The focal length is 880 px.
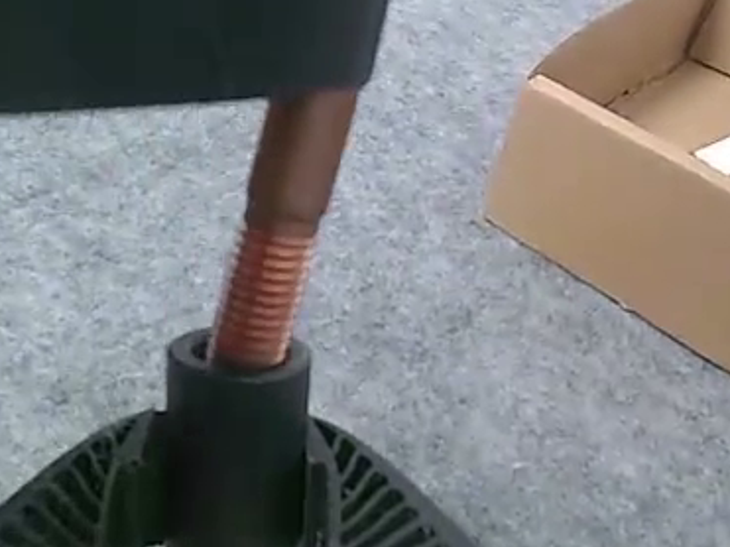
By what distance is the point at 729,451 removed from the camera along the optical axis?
1.007 ft

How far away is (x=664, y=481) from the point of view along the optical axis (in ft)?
0.966

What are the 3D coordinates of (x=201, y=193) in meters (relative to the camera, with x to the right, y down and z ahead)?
(-0.065, -0.032, 0.352)

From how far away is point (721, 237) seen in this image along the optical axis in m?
0.303

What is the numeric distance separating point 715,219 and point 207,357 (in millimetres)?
228

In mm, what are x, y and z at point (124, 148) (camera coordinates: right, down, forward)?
(-100, -52, 363)

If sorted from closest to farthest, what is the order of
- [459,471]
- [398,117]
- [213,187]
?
1. [459,471]
2. [213,187]
3. [398,117]

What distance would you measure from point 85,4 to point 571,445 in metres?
0.263

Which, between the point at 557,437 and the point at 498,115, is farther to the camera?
the point at 498,115

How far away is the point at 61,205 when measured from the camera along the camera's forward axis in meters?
0.337

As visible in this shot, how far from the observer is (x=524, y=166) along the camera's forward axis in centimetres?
34.0

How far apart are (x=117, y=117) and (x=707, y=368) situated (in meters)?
0.254

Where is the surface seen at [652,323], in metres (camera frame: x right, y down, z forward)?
(0.105, 0.019, 0.340)

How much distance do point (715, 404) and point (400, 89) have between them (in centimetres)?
19.5

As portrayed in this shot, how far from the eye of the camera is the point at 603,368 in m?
0.323

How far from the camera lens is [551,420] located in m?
0.304

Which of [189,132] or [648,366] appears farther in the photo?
[189,132]

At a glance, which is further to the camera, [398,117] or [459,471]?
[398,117]

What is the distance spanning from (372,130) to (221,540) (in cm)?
29.3

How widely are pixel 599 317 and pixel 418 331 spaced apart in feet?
0.231

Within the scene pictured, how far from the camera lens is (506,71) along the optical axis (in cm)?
44.1

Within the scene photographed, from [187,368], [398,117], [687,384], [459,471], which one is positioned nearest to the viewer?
[187,368]

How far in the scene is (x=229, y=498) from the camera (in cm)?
12.0
